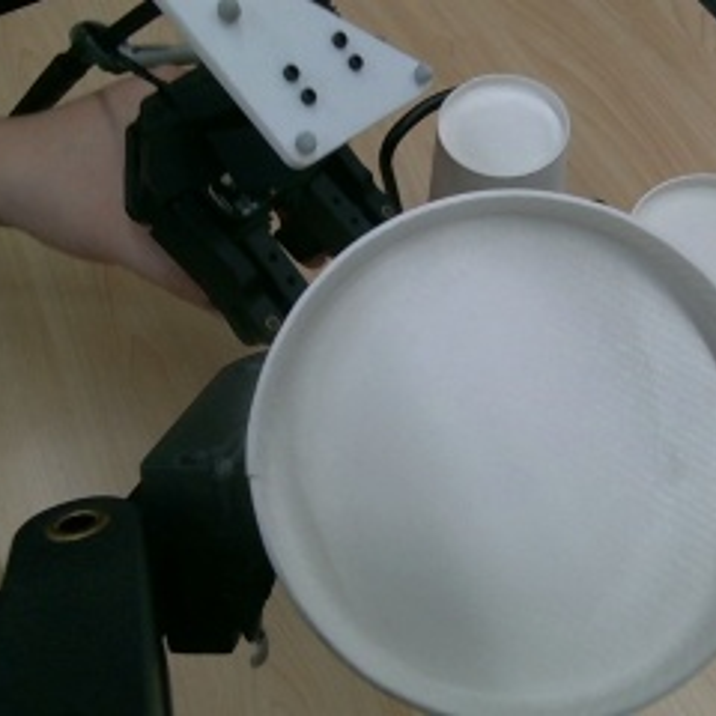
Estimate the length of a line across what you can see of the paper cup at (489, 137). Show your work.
Real span: about 5.4 cm
Endpoints: (437, 137), (568, 137)
Span in the image = 568 - 437 = 131 px
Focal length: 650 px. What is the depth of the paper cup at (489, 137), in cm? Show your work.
Distance = focal length * real span / span in the image = 650 * 5.4 / 131 = 26.8 cm
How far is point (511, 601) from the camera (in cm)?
7.2
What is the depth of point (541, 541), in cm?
7.3
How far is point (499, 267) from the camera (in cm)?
7.6
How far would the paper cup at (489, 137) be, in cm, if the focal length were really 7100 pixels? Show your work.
Distance = focal length * real span / span in the image = 7100 * 5.4 / 131 = 292.7 cm
